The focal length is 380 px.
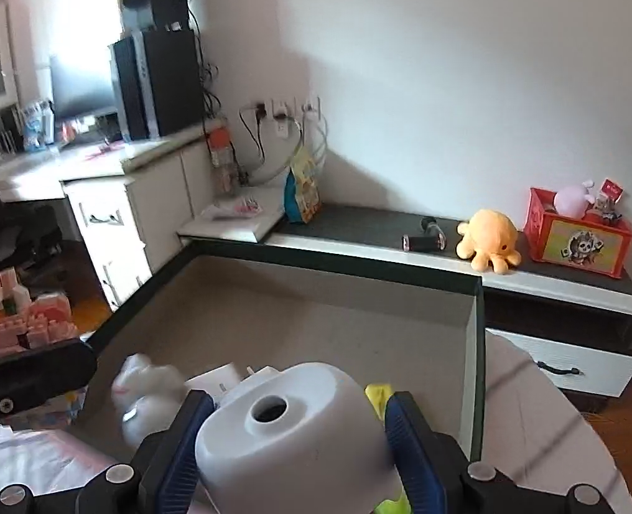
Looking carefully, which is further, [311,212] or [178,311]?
[311,212]

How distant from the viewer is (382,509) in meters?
0.179

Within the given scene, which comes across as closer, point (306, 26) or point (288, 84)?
point (306, 26)

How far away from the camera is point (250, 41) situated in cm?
119.5

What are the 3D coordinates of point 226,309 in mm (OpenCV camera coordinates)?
(-87, 50, 362)

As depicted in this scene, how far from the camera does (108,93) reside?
1298 mm

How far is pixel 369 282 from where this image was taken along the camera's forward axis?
13.36 inches

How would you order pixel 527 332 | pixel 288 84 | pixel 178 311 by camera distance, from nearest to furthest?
pixel 178 311 → pixel 527 332 → pixel 288 84

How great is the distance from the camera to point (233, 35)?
3.927 ft

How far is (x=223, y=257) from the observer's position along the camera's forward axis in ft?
1.236

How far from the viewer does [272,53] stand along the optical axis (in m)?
1.199

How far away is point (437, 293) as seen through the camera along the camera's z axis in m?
0.321

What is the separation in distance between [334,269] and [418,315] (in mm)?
86

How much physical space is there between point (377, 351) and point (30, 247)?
1.746 m

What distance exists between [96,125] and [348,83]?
112.5cm

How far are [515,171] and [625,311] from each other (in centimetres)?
56.6

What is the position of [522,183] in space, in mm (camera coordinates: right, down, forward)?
(690, -261, 1137)

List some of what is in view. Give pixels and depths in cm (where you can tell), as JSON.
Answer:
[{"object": "white card", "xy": [219, 378], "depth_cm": 25.6}, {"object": "white toy", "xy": [145, 394], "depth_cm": 22.1}, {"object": "big box", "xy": [472, 375]}]
